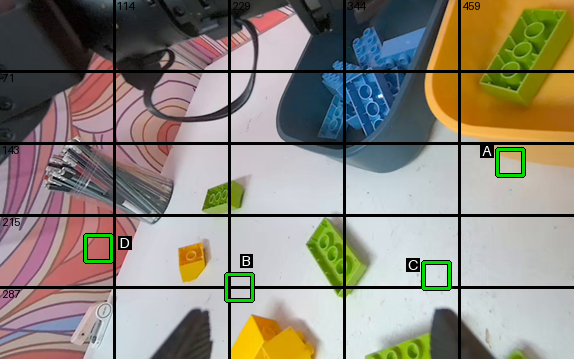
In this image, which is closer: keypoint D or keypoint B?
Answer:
keypoint B
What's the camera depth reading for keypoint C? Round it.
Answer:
0.26 metres
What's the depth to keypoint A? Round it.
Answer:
0.24 metres
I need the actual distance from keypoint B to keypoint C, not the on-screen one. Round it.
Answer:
0.24 metres
